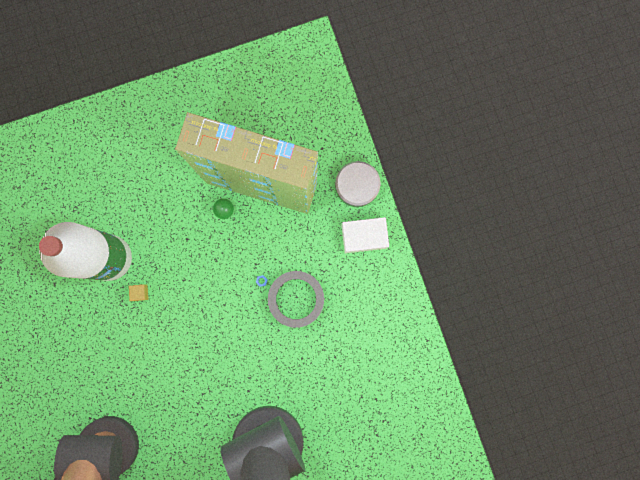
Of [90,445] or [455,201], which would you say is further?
[455,201]

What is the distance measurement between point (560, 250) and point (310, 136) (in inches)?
46.66

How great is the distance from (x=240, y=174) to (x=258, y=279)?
299 millimetres

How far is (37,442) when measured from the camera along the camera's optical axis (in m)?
1.340

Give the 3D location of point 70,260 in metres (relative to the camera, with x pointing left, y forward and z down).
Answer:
(0.384, 1.103, 0.032)

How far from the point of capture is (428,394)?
53.33 inches

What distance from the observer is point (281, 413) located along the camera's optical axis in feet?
4.313

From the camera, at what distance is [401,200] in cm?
226.5

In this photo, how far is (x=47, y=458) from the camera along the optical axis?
133.8cm

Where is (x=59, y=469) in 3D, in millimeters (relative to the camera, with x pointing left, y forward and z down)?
(427, 1174, 376)

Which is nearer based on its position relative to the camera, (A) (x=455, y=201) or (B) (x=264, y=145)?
(B) (x=264, y=145)

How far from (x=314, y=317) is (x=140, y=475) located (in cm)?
43.9

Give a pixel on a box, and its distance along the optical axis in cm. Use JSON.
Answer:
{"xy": [249, 162], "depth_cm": 106.3}

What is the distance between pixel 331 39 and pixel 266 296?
1.704 feet

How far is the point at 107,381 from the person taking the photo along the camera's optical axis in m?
1.351

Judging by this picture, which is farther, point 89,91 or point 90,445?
point 89,91

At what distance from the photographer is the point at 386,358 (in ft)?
4.460

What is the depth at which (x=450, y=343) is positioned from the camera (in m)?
2.230

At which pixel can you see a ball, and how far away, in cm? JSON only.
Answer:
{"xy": [223, 208], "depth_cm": 134.0}
